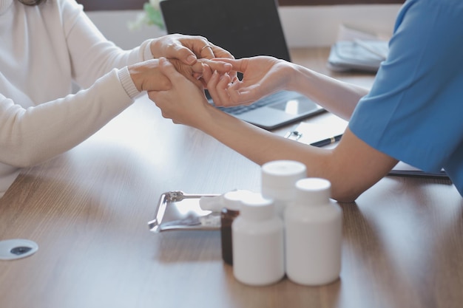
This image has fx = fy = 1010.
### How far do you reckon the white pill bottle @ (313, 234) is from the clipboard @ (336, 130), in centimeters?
52.6 cm

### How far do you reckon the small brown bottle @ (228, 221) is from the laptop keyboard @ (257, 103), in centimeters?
63.6 cm

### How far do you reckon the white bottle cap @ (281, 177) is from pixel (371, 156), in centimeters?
21.8 cm

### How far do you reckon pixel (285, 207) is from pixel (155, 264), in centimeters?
17.1 cm

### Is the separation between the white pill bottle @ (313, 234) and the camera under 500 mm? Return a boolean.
false

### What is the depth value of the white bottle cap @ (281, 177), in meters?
1.029 m

